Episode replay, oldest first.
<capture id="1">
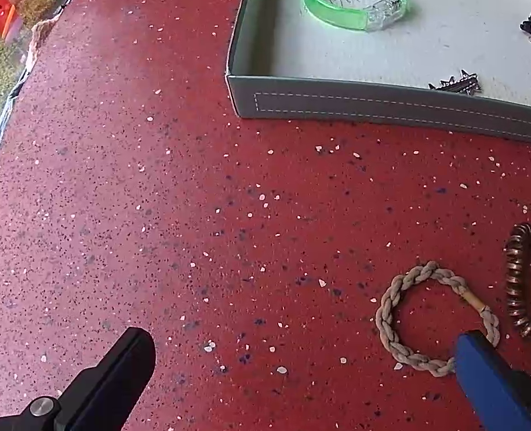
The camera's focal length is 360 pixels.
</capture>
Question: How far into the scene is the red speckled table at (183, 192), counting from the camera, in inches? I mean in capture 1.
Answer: Approx. 7.2 in.

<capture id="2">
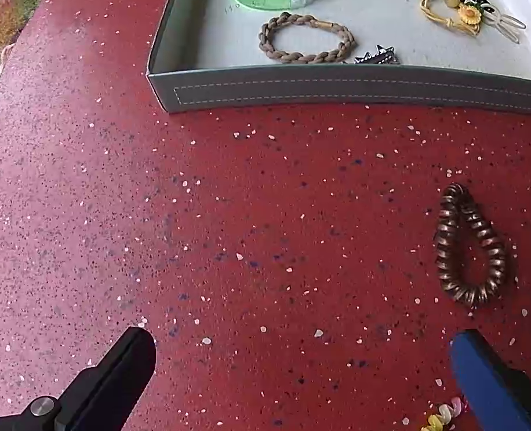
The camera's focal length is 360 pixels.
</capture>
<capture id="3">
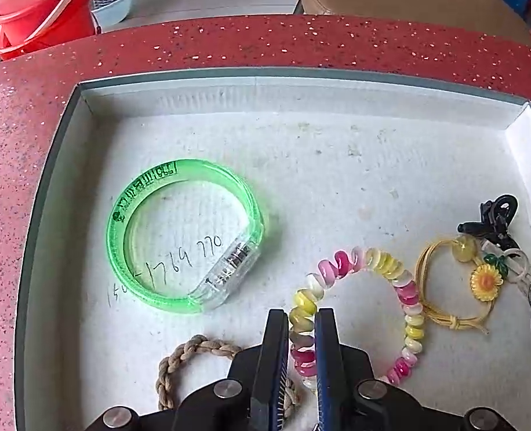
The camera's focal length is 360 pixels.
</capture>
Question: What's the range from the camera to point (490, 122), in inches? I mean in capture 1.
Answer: Approx. 6.4 in.

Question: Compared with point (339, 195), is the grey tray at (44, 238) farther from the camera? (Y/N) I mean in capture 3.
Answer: N.

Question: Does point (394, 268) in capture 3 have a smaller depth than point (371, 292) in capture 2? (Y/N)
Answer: Y.

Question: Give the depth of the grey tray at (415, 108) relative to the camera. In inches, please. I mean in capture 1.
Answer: Approx. 6.5 in.

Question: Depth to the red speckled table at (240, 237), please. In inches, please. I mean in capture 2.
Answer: Approx. 6.9 in.

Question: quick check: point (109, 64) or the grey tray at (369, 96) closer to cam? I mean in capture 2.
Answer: The grey tray at (369, 96).

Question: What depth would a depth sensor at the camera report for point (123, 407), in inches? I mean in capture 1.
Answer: Approx. 3.3 in.

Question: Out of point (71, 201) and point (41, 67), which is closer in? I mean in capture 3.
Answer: Point (71, 201).

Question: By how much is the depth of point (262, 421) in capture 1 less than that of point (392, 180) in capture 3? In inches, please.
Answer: 2.0 in.

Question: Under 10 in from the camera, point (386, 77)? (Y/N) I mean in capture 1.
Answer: Y.

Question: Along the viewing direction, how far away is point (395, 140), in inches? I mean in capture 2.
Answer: Approx. 7.5 in.

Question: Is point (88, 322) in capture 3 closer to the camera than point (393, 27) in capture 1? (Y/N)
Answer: Y.

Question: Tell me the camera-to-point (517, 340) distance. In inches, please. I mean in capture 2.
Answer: Approx. 5.6 in.

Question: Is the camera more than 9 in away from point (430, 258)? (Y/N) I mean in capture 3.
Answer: N.

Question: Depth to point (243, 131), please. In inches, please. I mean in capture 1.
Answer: Approx. 7.5 in.

